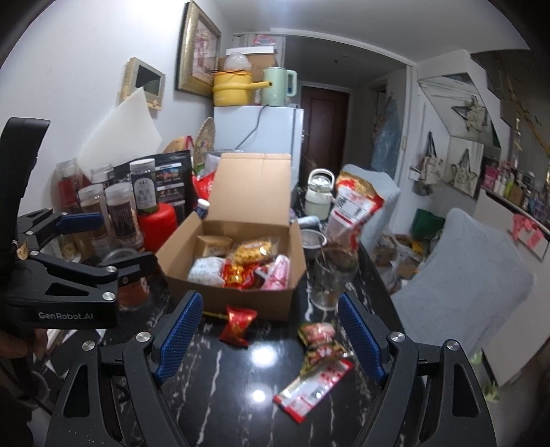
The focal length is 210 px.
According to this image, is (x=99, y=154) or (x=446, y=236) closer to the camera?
(x=99, y=154)

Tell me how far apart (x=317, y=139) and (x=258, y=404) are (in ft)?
13.459

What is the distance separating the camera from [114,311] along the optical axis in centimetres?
8.0

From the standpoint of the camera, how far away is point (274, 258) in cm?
49.6

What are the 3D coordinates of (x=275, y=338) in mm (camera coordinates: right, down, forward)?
(8, 188, 351)

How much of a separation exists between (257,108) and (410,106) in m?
1.541

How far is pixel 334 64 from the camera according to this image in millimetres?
1963

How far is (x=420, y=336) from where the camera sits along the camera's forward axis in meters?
0.513

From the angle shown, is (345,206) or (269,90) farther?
(269,90)

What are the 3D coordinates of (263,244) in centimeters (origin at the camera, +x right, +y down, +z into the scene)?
(-1.8, 2.3, 49.9)

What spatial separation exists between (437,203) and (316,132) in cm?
259.5

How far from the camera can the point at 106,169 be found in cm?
33.6

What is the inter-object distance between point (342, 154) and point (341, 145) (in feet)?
0.570

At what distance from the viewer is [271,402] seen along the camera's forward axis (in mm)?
241

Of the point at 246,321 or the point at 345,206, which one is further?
the point at 345,206

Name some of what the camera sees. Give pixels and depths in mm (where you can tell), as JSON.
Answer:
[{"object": "small red packet", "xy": [238, 323], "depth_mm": 329}, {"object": "long red-and-white packet", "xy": [311, 386], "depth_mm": 256}, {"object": "glass mug", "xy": [331, 279]}, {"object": "open cardboard box", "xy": [237, 299], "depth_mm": 353}]

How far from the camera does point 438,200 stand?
70.91 inches

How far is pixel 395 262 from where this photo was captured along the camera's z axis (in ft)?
5.174
